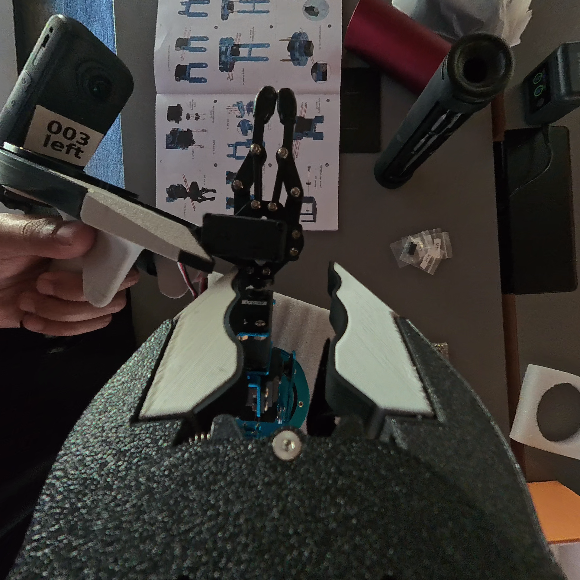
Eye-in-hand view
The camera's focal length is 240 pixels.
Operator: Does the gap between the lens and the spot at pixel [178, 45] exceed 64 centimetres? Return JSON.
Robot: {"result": false}
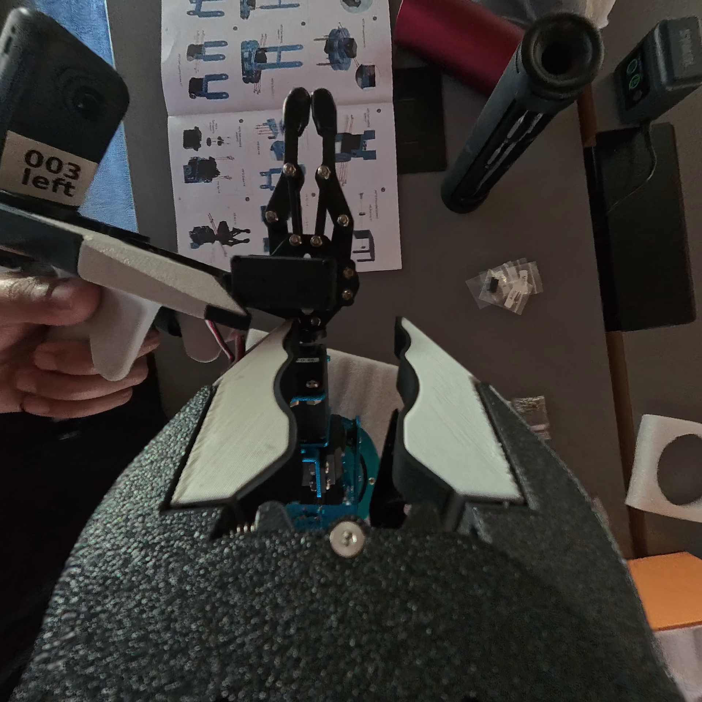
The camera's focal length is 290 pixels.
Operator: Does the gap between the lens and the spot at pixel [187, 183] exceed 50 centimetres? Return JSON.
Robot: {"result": false}
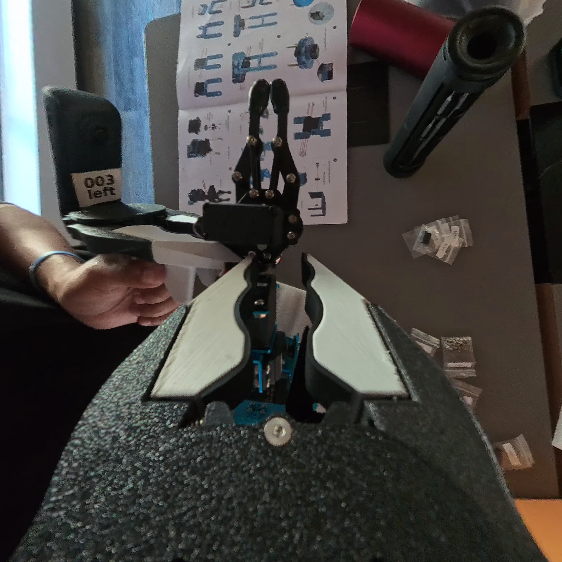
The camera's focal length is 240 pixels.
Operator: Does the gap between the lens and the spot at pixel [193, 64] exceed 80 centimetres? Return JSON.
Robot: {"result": false}
